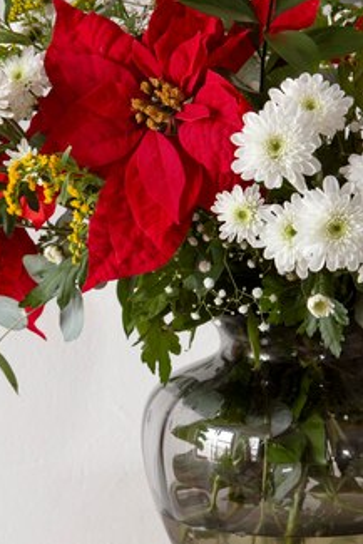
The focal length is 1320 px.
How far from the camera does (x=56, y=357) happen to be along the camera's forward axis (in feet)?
4.76

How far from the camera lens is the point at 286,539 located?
0.85 meters

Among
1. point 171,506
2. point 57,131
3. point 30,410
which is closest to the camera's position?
point 57,131

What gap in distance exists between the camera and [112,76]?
30.1 inches

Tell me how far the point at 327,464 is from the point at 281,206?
0.57ft

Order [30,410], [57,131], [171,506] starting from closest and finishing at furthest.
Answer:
[57,131], [171,506], [30,410]

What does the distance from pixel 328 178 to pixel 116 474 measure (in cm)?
84

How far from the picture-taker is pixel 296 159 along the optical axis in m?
0.71

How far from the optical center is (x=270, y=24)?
0.75 m

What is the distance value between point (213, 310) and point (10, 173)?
0.17 metres

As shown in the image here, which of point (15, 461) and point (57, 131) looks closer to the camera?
point (57, 131)

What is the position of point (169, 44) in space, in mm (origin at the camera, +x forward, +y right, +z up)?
(767, -7, 133)

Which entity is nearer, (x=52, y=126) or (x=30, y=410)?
(x=52, y=126)

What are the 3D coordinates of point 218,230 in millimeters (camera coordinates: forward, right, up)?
(805, 22, 26)

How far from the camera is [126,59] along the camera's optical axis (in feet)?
2.53

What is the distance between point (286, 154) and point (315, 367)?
0.20 metres

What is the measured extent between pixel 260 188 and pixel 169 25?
11cm

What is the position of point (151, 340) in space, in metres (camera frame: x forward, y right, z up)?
(0.86, -0.02, -0.04)

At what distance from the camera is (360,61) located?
80 cm

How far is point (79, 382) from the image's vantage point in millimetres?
1464

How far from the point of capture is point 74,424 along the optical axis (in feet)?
4.81

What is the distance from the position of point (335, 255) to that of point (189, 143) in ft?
0.34

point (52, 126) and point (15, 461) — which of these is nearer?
point (52, 126)
